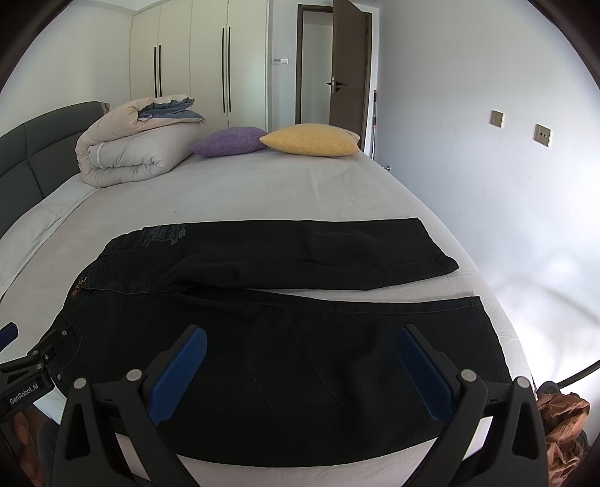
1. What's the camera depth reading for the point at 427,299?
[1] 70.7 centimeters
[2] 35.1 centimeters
2
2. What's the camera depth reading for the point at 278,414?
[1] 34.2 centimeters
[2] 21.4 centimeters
2
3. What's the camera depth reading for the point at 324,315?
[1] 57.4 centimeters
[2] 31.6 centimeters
2
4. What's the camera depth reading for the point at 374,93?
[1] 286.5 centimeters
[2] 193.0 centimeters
1
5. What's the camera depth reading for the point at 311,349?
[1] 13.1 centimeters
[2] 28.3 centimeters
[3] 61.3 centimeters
2
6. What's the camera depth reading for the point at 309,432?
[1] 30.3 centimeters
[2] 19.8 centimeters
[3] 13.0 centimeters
2
